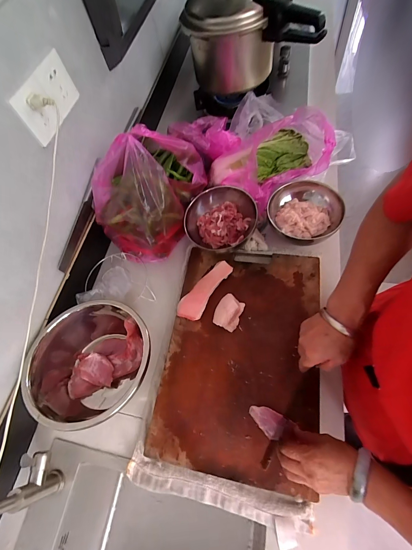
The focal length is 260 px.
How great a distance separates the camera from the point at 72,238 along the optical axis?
2.004 feet

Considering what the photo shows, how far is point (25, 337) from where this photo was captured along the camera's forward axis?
1.612ft

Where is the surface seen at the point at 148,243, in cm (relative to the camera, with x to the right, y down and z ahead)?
(-13.3, -7.2, 59.5)

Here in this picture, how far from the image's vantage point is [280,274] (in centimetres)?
57.9

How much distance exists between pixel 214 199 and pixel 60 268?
1.281 ft

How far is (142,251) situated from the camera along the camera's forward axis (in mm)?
633

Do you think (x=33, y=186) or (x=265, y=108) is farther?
(x=265, y=108)

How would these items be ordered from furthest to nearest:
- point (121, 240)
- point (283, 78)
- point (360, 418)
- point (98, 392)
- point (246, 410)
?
point (283, 78) > point (121, 240) > point (98, 392) > point (246, 410) > point (360, 418)

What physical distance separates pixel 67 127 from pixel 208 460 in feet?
2.338

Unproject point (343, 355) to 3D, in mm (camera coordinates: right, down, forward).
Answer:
(201, 117, 377)

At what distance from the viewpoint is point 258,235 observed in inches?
24.84

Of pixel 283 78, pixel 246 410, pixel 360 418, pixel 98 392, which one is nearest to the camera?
pixel 360 418

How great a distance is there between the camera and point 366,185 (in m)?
1.799

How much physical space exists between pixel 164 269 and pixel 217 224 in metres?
0.169

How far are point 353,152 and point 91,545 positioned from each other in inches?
44.29

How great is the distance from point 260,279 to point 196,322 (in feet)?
0.565

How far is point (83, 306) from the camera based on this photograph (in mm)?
535

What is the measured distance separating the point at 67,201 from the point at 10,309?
25.4 centimetres

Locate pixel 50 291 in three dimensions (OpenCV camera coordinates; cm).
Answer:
(-32.7, 3.6, 54.4)

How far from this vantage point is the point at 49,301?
0.543 metres

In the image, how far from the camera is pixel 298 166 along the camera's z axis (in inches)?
25.99

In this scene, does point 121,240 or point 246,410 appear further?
point 121,240

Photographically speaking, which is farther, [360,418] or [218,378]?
[218,378]
